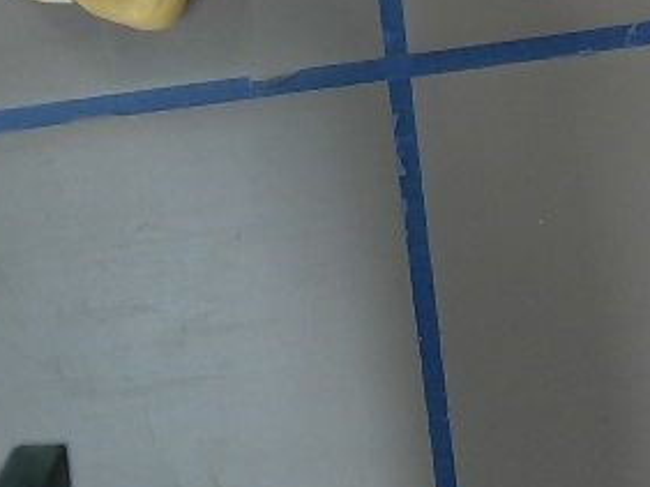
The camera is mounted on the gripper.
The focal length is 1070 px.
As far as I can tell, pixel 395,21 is 44.3 cm from the camera.
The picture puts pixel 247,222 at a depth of 45.8 cm.
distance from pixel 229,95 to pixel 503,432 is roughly 19.0 cm
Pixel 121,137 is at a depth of 45.1 cm.
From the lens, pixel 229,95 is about 44.7 cm away.
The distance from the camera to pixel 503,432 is 47.4 cm.
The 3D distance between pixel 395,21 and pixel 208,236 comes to 12.1 cm.
